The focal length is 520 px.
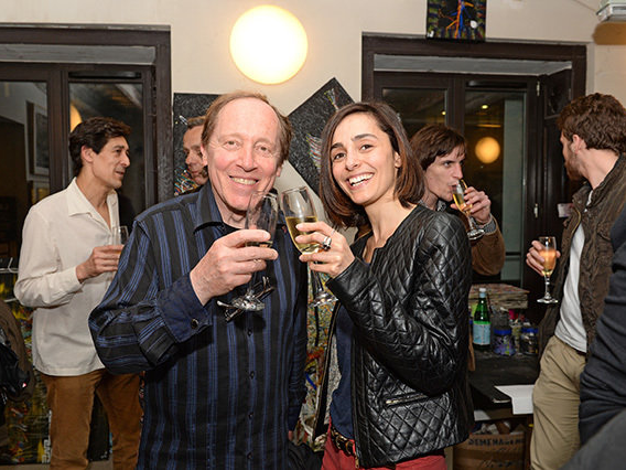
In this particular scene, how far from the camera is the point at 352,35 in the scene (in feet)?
9.95

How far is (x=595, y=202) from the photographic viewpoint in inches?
92.4

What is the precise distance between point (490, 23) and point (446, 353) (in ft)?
8.42

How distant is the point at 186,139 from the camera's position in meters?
2.84

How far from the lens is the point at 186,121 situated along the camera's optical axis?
2.93 metres

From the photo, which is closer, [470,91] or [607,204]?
[607,204]

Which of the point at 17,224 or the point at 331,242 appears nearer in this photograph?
the point at 331,242

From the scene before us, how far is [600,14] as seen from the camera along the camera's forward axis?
7.86 ft

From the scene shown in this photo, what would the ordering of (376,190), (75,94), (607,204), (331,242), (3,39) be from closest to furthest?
(331,242) < (376,190) < (607,204) < (3,39) < (75,94)

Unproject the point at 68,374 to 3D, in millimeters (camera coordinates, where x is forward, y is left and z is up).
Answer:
(2550, 1203, -687)

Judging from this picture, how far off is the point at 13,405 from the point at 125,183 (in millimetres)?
1652

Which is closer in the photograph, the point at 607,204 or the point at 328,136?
the point at 328,136

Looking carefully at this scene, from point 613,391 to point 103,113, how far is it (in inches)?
136

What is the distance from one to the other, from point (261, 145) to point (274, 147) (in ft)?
0.16

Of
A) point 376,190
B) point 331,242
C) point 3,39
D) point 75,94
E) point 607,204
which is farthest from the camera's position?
point 75,94

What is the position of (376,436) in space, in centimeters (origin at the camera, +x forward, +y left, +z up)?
(133, -16, -52)

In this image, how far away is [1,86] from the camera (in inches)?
133

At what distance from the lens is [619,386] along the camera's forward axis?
0.80 m

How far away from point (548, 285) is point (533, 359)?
2.28ft

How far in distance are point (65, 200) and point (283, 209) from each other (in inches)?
72.9

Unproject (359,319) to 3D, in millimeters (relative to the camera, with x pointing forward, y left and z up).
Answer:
(1214, -110, -198)

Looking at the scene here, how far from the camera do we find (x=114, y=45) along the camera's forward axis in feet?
9.80

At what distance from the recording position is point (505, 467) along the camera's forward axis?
2777mm
